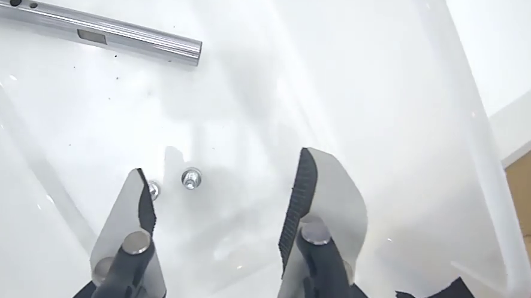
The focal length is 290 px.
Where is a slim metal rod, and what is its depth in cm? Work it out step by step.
Pixel: (66, 24)
Edges: (61, 37), (68, 8)
Apparent span = sqrt((68 - 61)^2 + (37 - 8)^2) = 30 px
True span: about 1.7 cm
Depth = focal length * true span / apparent span = 290 * 1.7 / 30 = 16.4 cm
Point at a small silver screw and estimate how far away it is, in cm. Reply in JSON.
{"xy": [189, 180], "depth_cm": 18.2}
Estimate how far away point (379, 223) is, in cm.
19.4
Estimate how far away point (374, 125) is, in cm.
18.6
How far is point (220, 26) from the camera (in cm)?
17.4
